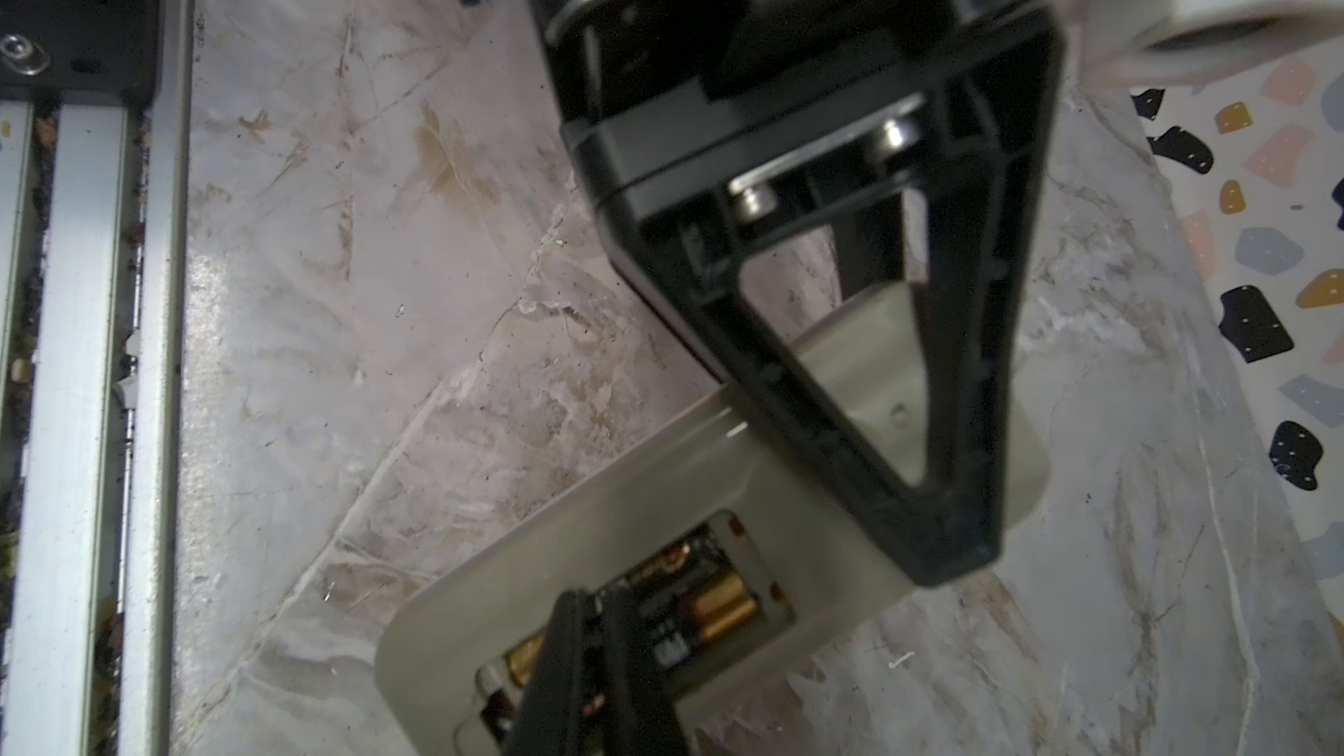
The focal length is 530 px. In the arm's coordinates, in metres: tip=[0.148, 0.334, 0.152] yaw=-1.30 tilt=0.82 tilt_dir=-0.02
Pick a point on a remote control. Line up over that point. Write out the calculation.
Remote control: at (590, 504)
Spot straight below the gripper: (490, 550)
Offset right in the picture ≈ -0.001 m
Offset up in the picture ≈ 0.018 m
Picture right, in the arm's axes = (cos(yaw), sin(yaw)) = (cos(-1.30), sin(-1.30)) = (0.267, -0.964)
Picture up, in the arm's axes = (-sin(yaw), cos(yaw)) = (0.964, 0.267)
Move = offset right × picture right + offset up × picture up = -0.001 × (0.267, -0.964) + 0.018 × (0.964, 0.267) = (0.017, 0.006) m
Target = tip + move = (0.148, 0.334) + (0.017, 0.006) = (0.165, 0.340) m
Distance to move = √(0.017² + 0.006²) = 0.018 m
Already lined up (within 0.02 m)? 0.018 < 0.02, so yes
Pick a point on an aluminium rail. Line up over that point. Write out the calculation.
Aluminium rail: at (68, 338)
Spot straight below the gripper: (490, 550)
Offset right in the picture ≈ -0.157 m
Offset up in the picture ≈ 0.071 m
Picture right, in the arm's axes = (cos(yaw), sin(yaw)) = (cos(-1.30), sin(-1.30)) = (0.267, -0.964)
Picture up, in the arm's axes = (-sin(yaw), cos(yaw)) = (0.964, 0.267)
Move = offset right × picture right + offset up × picture up = -0.157 × (0.267, -0.964) + 0.071 × (0.964, 0.267) = (0.027, 0.170) m
Target = tip + move = (0.148, 0.334) + (0.027, 0.170) = (0.175, 0.504) m
Distance to move = √(0.027² + 0.170²) = 0.172 m
Already lined up (within 0.02 m)? 0.172 ≥ 0.02, so no
